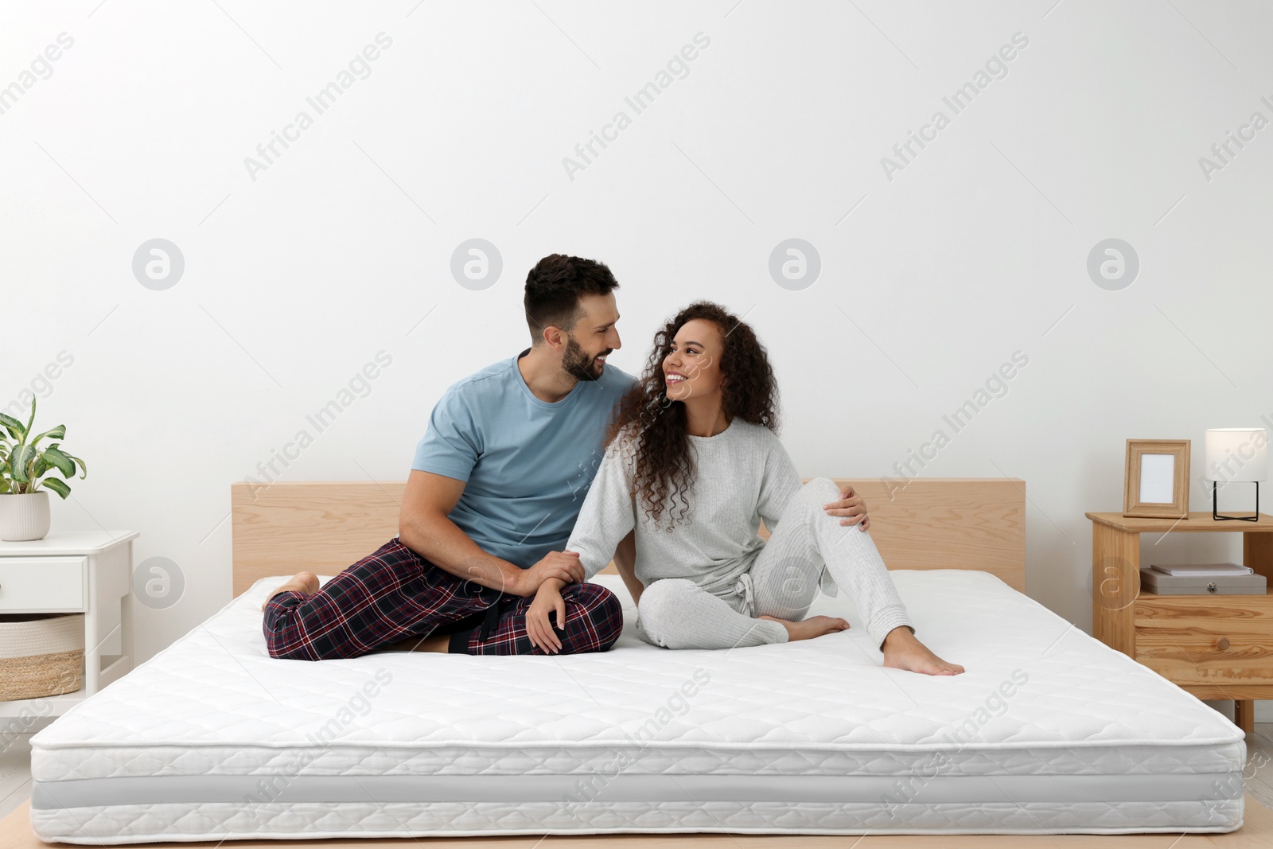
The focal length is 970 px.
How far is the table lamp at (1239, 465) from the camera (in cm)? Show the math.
Endpoints: (1235, 427), (1235, 520)
Physical size: about 23.0 cm
Size in pixels = 520 - 427 = 93 px
Distance from the camera = focal length * physical size / size in pixels = 970 * 23.0 / 93 = 239.9 cm
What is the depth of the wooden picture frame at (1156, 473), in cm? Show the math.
Endpoints: (1156, 439), (1156, 517)
Physical size: about 20.0 cm
Size in pixels = 517 - 439 = 78 px
Distance from the camera = focal length * physical size / size in pixels = 970 * 20.0 / 78 = 248.7 cm
